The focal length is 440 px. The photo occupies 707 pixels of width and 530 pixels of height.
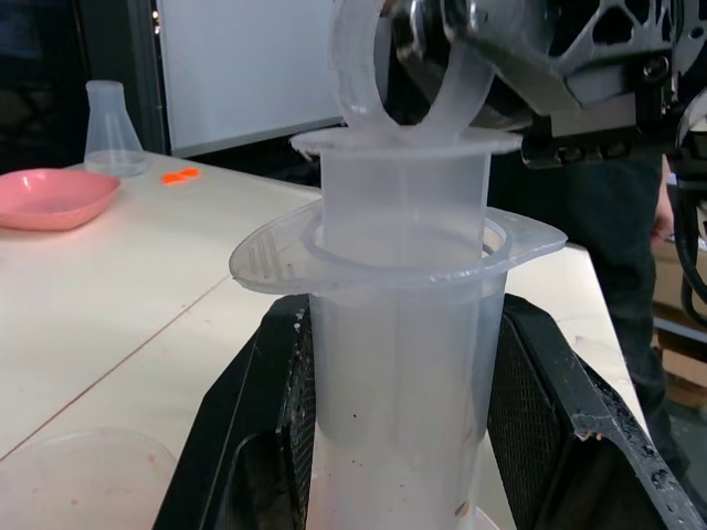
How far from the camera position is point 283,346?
0.239 feet

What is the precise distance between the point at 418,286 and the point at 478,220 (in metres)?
0.016

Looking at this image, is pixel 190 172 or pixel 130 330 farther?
pixel 190 172

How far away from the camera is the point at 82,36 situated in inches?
39.19

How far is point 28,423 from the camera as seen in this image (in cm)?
27.8

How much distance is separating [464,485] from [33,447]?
28.9cm

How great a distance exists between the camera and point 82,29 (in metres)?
0.984

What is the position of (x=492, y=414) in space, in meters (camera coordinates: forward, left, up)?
(0.085, -0.027, -0.029)

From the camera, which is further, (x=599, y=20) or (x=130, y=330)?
(x=130, y=330)

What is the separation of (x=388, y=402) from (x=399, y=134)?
47 millimetres

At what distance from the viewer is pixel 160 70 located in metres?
1.004

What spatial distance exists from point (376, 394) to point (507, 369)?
0.078 feet

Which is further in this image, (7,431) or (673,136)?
(7,431)

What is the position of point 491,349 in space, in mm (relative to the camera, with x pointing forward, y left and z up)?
(79, -25, -15)

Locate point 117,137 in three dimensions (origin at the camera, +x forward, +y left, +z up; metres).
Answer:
(0.670, 0.370, 0.203)

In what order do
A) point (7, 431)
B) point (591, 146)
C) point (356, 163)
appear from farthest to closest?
point (7, 431) → point (591, 146) → point (356, 163)

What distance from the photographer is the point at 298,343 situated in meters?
0.075

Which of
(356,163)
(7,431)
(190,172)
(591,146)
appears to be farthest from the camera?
(190,172)

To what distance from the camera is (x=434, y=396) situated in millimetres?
77

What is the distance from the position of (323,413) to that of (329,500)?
0.073 ft

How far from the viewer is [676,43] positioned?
86 mm

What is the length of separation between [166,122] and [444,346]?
115.2 cm

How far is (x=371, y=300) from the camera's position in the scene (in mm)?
72
